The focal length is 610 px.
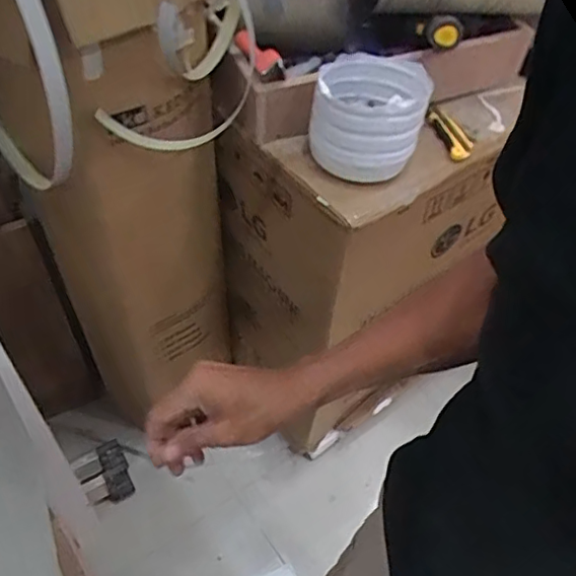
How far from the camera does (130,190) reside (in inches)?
38.89

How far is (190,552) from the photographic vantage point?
4.709 feet

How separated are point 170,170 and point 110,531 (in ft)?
3.00

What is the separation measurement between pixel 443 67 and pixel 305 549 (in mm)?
1146

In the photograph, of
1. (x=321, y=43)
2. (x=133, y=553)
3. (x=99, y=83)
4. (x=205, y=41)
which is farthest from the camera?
(x=133, y=553)

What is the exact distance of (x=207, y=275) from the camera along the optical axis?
132.5 centimetres

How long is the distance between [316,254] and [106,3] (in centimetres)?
52.3

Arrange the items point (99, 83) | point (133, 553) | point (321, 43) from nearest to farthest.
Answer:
point (99, 83) < point (321, 43) < point (133, 553)

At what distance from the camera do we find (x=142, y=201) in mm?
1038

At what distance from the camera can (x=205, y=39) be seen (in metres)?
0.96

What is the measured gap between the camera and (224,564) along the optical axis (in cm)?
143.3

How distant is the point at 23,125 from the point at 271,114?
43.1 cm

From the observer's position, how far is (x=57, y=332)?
1.53 metres

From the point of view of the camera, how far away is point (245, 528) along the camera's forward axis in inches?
59.01

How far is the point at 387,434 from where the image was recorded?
1.63 metres

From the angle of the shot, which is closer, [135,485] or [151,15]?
[151,15]

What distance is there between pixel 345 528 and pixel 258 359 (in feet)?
1.57

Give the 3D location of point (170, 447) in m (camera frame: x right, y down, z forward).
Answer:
(-0.110, 0.149, 0.566)

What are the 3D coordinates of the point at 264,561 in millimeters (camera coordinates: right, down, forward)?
(-57, 652, 1444)

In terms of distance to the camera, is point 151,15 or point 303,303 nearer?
point 151,15

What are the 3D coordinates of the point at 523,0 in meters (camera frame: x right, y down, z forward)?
(0.433, -0.528, 1.112)

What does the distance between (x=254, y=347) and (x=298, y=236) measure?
0.48 metres

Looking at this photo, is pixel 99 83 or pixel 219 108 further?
pixel 219 108
